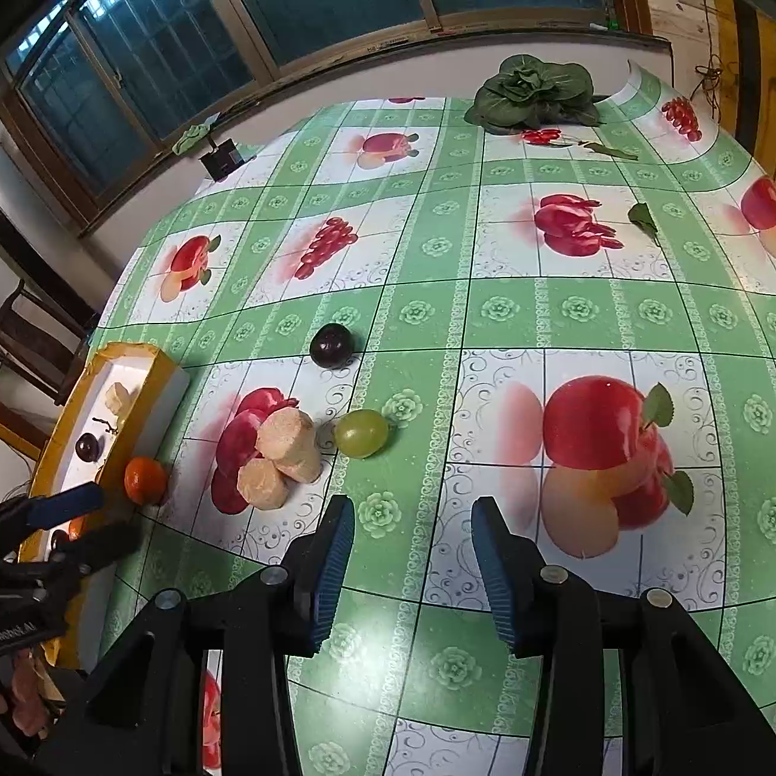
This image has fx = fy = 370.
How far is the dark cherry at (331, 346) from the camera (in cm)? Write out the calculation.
Physical size ≈ 2.8 cm
Endpoints: (320, 366), (344, 326)
Size in pixels = √((344 - 320)² + (366 - 326)²) = 47 px
Depth = focal length · physical size / size in pixels = 370 · 2.8 / 47 = 22.0 cm
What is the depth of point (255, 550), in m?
0.183
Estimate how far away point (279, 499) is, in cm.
18.2
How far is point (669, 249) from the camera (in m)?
0.199
